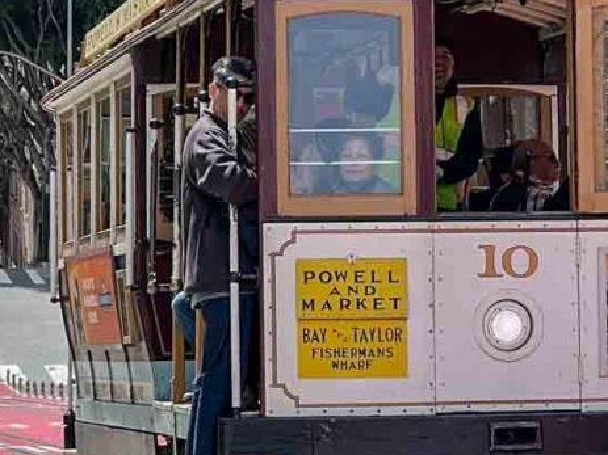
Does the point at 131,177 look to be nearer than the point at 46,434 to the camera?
Yes

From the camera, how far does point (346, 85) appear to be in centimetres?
1266

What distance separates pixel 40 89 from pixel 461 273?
58.1m

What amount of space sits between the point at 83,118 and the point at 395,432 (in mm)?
5801

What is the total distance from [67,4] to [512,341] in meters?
55.3

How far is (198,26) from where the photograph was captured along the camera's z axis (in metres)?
13.9

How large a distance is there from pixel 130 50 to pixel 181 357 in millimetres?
2005

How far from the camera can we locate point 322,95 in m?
12.7

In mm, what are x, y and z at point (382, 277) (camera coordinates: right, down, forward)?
(390, 247, 12596)

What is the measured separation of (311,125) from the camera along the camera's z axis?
12.7m

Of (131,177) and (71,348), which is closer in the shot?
(131,177)

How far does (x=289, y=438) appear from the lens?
1241cm

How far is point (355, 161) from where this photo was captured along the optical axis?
41.5 feet

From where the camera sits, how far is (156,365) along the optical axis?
15.1 meters

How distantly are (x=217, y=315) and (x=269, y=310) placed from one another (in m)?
0.39

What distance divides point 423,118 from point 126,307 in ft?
11.6

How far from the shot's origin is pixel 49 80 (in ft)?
230

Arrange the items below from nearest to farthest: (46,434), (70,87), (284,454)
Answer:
(284,454), (70,87), (46,434)

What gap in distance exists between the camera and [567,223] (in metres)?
12.7

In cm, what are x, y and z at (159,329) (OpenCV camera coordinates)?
(-84, 60, 1497)

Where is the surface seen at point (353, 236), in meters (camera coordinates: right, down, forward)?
(0.25, 0.05, 12.58)

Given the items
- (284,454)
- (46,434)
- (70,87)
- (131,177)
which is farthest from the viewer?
(46,434)
